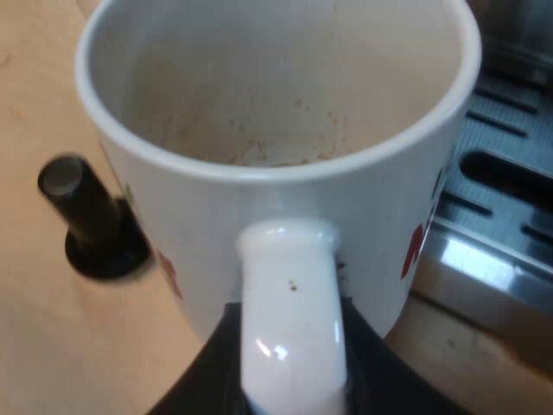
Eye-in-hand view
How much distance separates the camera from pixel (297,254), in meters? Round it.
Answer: 0.09 meters, roughly.
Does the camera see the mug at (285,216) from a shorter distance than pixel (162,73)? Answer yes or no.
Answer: yes
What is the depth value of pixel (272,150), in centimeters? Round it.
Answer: The camera is 17 centimeters from pixel (272,150).
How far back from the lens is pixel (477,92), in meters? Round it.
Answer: 0.27 meters.
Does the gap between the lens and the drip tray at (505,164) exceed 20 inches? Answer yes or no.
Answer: no
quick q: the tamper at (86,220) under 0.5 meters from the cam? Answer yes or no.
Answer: yes
